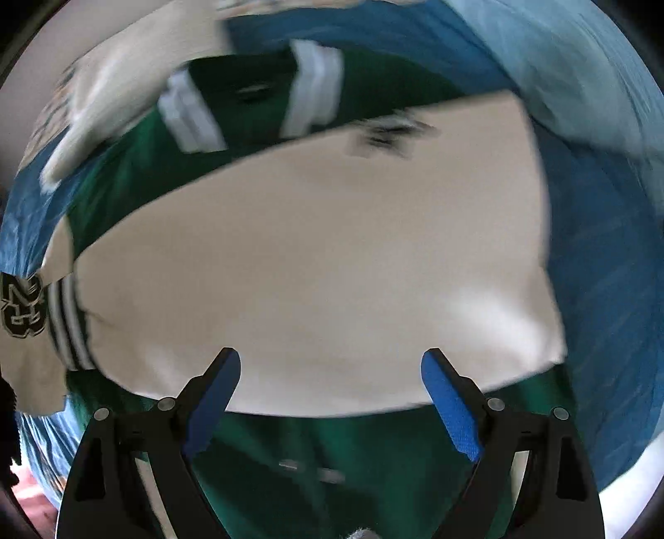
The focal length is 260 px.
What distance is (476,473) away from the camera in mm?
41

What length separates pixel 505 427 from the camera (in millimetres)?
53

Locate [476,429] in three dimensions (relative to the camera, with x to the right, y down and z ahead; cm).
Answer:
(4.4, 4.4, 5.6)

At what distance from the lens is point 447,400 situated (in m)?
0.08

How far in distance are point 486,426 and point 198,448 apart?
0.295ft

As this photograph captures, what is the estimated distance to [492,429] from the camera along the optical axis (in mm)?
54

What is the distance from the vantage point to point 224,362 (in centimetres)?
9.6

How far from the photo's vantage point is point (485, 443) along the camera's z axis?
0.165 ft

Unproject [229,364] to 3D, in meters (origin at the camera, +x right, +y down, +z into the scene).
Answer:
(-0.042, 0.036, 0.099)

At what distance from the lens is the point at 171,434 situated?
53 millimetres

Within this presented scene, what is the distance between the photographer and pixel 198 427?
6.4 cm

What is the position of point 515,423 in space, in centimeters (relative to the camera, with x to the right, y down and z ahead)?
(6.0, 4.5, 5.4)

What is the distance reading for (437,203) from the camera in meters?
0.15
